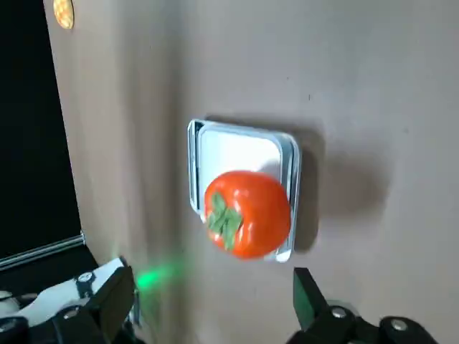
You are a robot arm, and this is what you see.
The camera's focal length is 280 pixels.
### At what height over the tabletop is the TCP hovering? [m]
Around 0.164 metres

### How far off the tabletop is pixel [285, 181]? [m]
Around 0.030 metres

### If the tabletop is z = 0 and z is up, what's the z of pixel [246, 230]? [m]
Around 0.100 metres

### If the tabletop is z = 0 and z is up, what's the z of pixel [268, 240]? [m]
Around 0.085 metres

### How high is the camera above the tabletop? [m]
Around 0.244 metres

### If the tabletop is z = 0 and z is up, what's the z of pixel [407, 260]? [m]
Around 0.000 metres

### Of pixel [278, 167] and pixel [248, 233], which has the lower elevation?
Pixel [278, 167]

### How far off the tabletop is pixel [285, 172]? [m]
Around 0.031 metres

